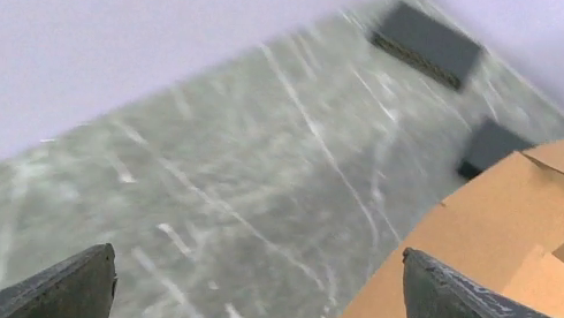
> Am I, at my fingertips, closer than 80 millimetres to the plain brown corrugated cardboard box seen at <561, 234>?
no
